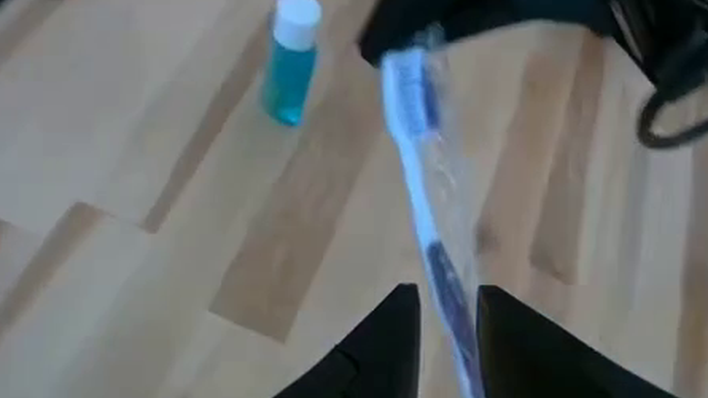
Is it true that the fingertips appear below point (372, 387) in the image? no
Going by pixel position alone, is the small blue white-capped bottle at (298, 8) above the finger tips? yes
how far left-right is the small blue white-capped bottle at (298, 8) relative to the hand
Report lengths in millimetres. left by 62mm
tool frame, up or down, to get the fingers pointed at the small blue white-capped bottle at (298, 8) up
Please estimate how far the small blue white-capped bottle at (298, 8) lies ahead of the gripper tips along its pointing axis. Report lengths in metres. 0.187m
